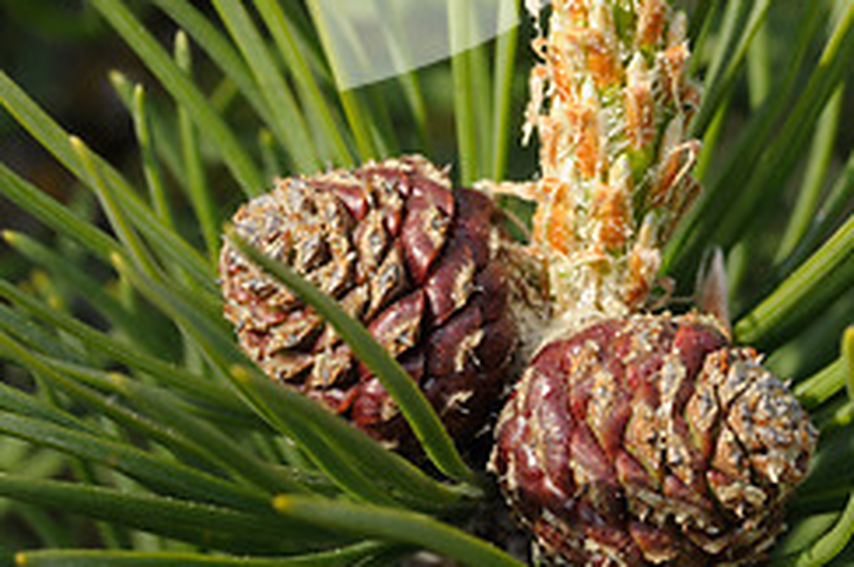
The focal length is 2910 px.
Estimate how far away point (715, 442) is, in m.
0.195
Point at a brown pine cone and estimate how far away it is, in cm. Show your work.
Location: (652, 453)
Edge pixels: (498, 439), (806, 470)
Size in the image = sqrt((806 - 498)^2 + (470 - 439)^2) = 310 px
Physical size: about 2.1 cm
Depth = focal length * physical size / size in the image = 2910 * 2.1 / 310 = 19.7 cm
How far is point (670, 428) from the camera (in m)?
0.195
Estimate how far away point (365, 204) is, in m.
0.205
